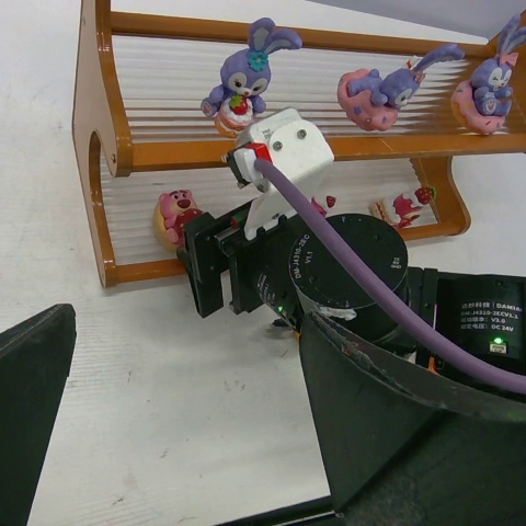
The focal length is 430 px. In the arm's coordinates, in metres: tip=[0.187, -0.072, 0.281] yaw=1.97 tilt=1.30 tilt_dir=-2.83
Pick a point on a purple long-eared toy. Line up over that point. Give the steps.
Purple long-eared toy: at (244, 71)
Going straight down, the gripper lands at: (101, 395)
Gap right in the image ≈ 0.055 m
Gap up in the image ≈ 0.197 m
Image right, in the arm's axes = (cos(yaw), sin(yaw)) = (cos(1.97), sin(1.97)) = (-0.389, 0.921)
Image up, in the arm's axes = (-sin(yaw), cos(yaw)) = (-0.921, -0.389)
Move = gap right × image right + gap up × image up = 0.055 × (-0.389, 0.921) + 0.197 × (-0.921, -0.389) = (-0.203, -0.026) m
Target = tip + move = (0.187, -0.072) + (-0.203, -0.026) = (-0.016, -0.098) m
Distance to move = √((-0.203)² + (-0.026)²) = 0.205 m
Lined up before the move (within 0.02 m)? 0.205 ≥ 0.02, so no
